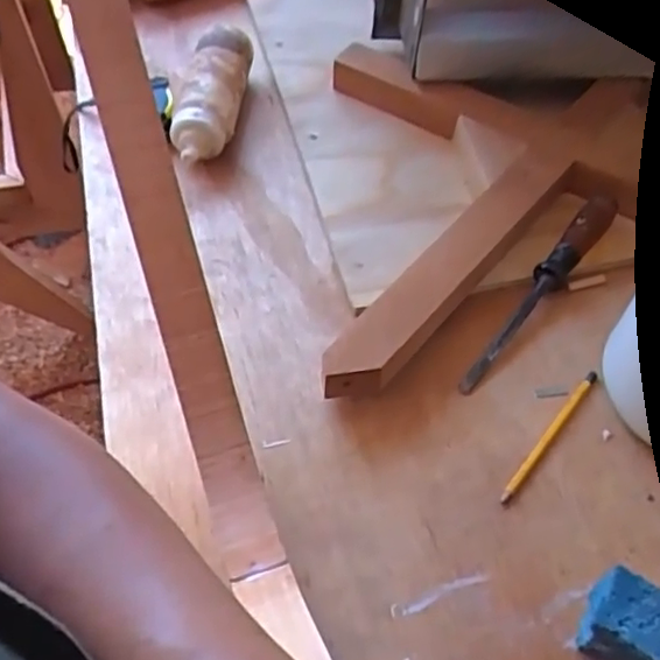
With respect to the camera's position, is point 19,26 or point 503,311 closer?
point 503,311

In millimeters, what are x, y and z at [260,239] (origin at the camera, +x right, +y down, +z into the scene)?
(-69, -90, 704)

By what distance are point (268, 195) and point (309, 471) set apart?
1.023 ft

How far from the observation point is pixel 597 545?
0.529 meters

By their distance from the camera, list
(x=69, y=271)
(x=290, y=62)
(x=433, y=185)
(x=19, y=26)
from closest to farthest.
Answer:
1. (x=433, y=185)
2. (x=290, y=62)
3. (x=19, y=26)
4. (x=69, y=271)

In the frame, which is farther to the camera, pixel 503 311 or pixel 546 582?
pixel 503 311

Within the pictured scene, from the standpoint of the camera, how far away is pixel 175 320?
1.645 ft

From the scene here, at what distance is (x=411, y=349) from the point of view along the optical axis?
610 millimetres

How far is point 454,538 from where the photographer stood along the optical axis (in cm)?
53.6

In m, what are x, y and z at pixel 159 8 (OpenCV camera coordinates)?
(-0.224, -0.421, 0.921)

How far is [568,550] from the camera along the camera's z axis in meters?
0.527

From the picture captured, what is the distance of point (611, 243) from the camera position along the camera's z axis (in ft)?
2.239

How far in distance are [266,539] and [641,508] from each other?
0.293 metres

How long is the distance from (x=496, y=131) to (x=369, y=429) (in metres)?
0.351

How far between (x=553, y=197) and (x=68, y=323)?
107.0cm

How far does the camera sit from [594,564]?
522 millimetres

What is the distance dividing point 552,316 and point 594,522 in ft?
0.634

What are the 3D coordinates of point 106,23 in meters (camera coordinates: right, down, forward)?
(-0.154, -0.211, 0.484)

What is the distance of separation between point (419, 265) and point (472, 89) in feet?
0.810

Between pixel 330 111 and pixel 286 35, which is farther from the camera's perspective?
pixel 286 35

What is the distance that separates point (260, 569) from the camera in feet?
1.543

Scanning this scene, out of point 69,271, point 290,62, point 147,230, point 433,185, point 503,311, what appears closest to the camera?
point 147,230

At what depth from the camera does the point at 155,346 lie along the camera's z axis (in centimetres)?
61.9
